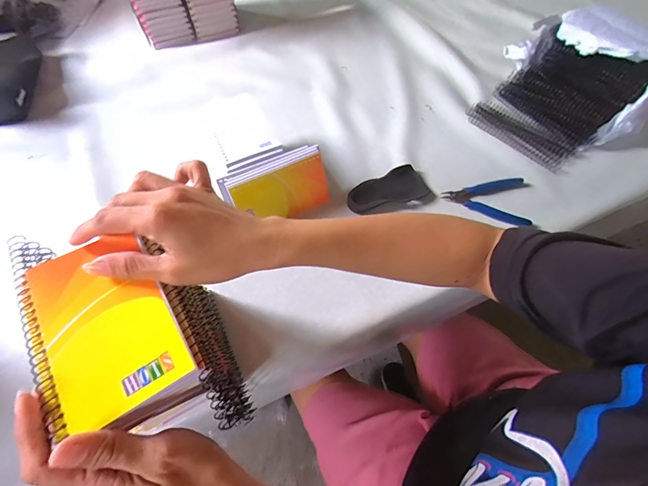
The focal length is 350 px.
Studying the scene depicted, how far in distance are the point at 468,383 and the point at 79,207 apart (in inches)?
24.78

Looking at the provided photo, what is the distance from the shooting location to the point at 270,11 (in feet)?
2.585

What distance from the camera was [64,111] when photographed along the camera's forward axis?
0.617 m

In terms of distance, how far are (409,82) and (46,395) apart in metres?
0.673

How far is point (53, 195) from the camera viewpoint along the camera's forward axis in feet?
1.745

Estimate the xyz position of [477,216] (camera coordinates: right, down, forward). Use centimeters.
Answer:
(22.2, -3.9, 50.5)

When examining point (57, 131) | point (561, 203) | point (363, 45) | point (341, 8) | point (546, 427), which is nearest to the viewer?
point (546, 427)

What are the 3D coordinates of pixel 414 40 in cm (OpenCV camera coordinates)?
(18.0, -40.5, 70.0)

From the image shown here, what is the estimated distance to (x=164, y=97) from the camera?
0.646 m

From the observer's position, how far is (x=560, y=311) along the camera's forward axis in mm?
247

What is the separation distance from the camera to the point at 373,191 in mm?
515

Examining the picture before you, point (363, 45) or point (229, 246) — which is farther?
point (363, 45)

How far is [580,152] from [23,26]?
1057mm

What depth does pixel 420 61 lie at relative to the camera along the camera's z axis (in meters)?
0.677

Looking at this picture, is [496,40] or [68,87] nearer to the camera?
[68,87]

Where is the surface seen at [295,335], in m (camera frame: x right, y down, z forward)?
(-0.034, 0.110, 0.419)

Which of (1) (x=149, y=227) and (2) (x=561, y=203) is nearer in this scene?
(1) (x=149, y=227)

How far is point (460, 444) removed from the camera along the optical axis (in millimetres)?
428

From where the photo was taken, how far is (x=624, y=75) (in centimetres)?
51.4

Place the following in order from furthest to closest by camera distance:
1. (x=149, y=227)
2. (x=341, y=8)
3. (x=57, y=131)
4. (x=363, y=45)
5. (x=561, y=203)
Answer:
(x=341, y=8), (x=363, y=45), (x=57, y=131), (x=561, y=203), (x=149, y=227)

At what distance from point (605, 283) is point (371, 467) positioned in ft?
1.307

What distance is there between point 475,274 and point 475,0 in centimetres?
77.5

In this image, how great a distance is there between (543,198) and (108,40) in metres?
0.870
